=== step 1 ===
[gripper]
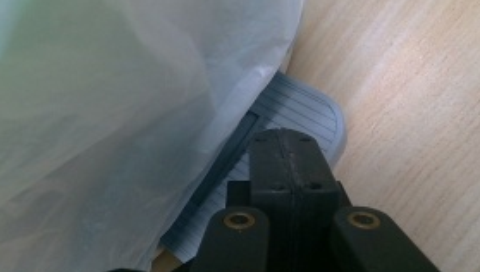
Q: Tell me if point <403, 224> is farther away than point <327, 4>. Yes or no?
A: No
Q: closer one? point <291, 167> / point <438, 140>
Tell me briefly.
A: Should be point <291, 167>.
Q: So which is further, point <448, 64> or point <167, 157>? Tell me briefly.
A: The more distant is point <448, 64>.
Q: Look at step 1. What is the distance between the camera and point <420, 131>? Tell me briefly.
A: Point <420, 131> sits about 113 millimeters away.
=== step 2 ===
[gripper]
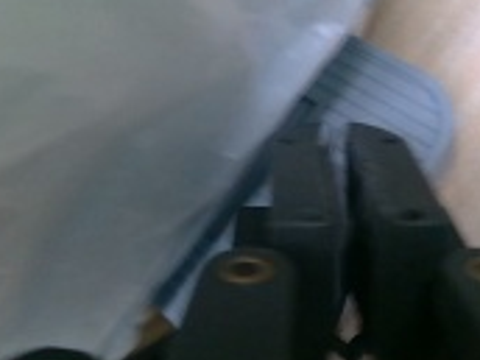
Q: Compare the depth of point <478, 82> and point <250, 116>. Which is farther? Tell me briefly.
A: Point <478, 82> is farther.
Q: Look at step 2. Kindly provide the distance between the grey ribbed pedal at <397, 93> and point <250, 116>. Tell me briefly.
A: Around 26 millimeters.
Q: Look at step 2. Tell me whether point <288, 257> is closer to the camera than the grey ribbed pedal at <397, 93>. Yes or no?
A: Yes
